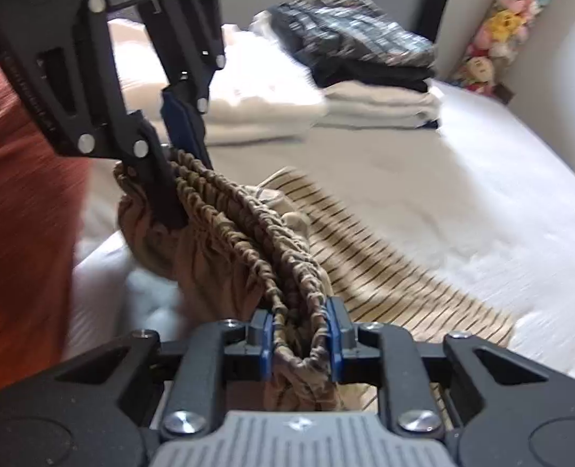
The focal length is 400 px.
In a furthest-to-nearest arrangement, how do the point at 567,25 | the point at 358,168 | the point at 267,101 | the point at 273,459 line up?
the point at 567,25, the point at 358,168, the point at 267,101, the point at 273,459

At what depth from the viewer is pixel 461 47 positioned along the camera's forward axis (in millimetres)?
1877

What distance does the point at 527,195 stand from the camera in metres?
0.760

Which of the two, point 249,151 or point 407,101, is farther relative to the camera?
point 407,101

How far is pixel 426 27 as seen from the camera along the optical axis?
168.9 cm

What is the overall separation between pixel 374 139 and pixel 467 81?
1.637 m

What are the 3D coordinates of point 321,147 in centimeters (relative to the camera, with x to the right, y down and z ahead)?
(5.1, -13.1, 59.7)

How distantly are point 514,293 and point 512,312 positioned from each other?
4.1 cm

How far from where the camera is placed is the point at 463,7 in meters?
1.684

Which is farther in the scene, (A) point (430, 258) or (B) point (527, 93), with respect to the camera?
(B) point (527, 93)

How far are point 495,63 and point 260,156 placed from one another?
1905 mm

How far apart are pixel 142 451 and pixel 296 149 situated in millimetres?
545

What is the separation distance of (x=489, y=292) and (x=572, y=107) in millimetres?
1729

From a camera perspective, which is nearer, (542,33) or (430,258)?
(430,258)

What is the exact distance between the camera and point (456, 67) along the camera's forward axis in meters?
1.973

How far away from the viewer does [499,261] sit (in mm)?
545

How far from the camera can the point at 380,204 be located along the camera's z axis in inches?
21.38

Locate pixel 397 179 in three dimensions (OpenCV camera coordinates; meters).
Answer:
(0.172, -0.085, 0.605)

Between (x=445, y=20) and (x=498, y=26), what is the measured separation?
303mm

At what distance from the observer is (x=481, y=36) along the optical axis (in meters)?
1.773

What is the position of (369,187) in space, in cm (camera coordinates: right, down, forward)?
(11.8, -6.6, 56.2)

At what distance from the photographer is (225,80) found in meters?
0.484

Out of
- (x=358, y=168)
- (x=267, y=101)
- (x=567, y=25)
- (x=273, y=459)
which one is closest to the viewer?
(x=273, y=459)
